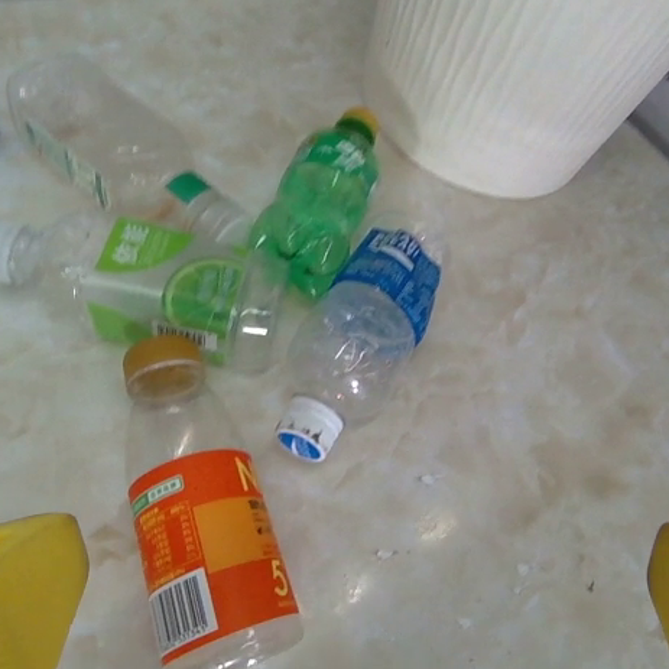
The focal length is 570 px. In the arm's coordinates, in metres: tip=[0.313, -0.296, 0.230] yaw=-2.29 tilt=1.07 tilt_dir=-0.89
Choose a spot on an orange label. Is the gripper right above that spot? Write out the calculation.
Orange label: pixel (217, 580)
Spot straight below the gripper: (248, 643)
Offset right in the picture: about -0.016 m
Offset up in the picture: about 0.021 m
Picture right, in the arm's axes = (cos(yaw), sin(yaw)) = (cos(-2.29), sin(-2.29)) = (-0.659, -0.752)
Picture up, in the arm's axes = (-sin(yaw), cos(yaw)) = (0.752, -0.659)
Move = offset right * picture right + offset up * picture up = -0.016 * (-0.659, -0.752) + 0.021 * (0.752, -0.659) = (0.026, -0.002) m
New position = tip + move = (0.313, -0.296) + (0.026, -0.002) = (0.339, -0.298) m
Distance to move = sqrt(0.026^2 + (-0.002)^2) = 0.026 m
Lined up (within 0.02 m)? 0.026 >= 0.02, so no
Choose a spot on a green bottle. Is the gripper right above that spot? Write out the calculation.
Green bottle: pixel (317, 211)
Spot straight below the gripper: (248, 643)
Offset right in the picture: about 0.013 m
Offset up in the picture: about 0.231 m
Picture right, in the arm's axes = (cos(yaw), sin(yaw)) = (cos(-2.29), sin(-2.29)) = (-0.659, -0.752)
Picture up, in the arm's axes = (-sin(yaw), cos(yaw)) = (0.752, -0.659)
Move = offset right * picture right + offset up * picture up = 0.013 * (-0.659, -0.752) + 0.231 * (0.752, -0.659) = (0.165, -0.162) m
New position = tip + move = (0.313, -0.296) + (0.165, -0.162) = (0.478, -0.458) m
Distance to move = sqrt(0.165^2 + (-0.162)^2) = 0.231 m
Lined up (within 0.02 m)? 0.231 >= 0.02, so no
